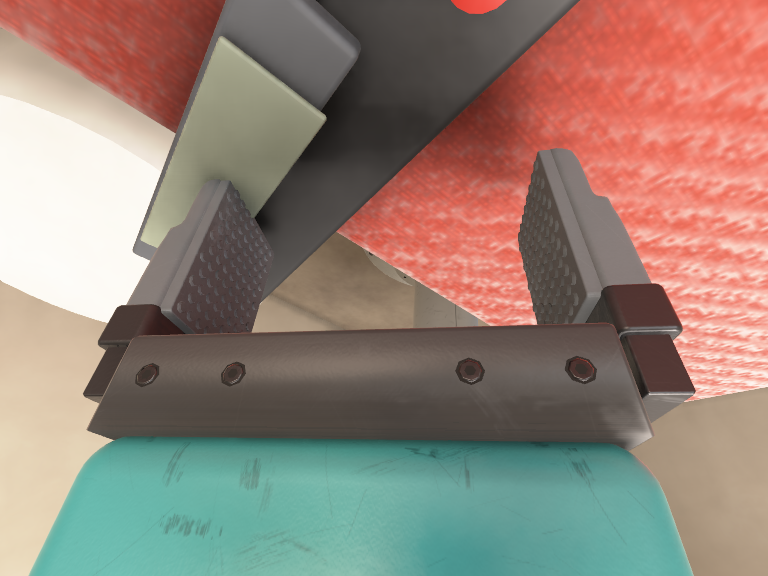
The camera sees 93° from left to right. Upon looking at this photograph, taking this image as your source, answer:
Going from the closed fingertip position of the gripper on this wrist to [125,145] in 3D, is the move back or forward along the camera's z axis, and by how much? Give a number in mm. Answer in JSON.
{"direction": "forward", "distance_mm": 175}

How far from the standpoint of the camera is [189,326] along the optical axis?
3.78 inches

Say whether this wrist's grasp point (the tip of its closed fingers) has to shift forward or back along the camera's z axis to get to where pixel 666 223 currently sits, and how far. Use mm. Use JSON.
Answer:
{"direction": "forward", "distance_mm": 24}

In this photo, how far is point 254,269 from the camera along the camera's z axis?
0.132 m

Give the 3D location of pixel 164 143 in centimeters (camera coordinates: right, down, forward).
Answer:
(-19.0, -12.5, 31.8)

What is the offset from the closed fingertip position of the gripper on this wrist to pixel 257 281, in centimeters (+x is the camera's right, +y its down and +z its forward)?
(-4.6, 2.5, 0.4)

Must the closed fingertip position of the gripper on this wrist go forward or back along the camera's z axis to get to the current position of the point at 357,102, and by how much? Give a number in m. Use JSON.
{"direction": "back", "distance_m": 0.023}

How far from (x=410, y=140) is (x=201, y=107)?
0.060 metres

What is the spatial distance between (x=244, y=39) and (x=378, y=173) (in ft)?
0.172

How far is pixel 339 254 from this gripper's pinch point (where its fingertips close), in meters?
1.215

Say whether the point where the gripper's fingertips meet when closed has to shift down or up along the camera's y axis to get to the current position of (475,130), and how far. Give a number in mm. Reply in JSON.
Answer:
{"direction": "up", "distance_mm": 28}

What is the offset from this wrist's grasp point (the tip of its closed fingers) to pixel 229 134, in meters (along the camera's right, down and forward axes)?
(-0.044, -0.017, -0.023)

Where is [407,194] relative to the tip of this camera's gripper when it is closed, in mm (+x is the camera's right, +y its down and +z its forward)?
(10, -12, 24)

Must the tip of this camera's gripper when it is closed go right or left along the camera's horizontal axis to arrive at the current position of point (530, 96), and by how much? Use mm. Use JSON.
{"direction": "right", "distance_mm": 47}

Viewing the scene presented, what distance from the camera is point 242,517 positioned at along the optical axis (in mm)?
53

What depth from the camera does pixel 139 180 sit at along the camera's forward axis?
32.9 cm

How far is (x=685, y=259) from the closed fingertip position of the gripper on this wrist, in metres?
0.144

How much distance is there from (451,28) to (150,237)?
0.426 feet

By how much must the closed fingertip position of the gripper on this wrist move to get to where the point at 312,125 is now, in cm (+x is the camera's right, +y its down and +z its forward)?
(-2.0, -1.7, -2.8)

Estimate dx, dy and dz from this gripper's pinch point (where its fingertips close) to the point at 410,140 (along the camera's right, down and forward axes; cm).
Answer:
(0.8, -1.8, -1.5)
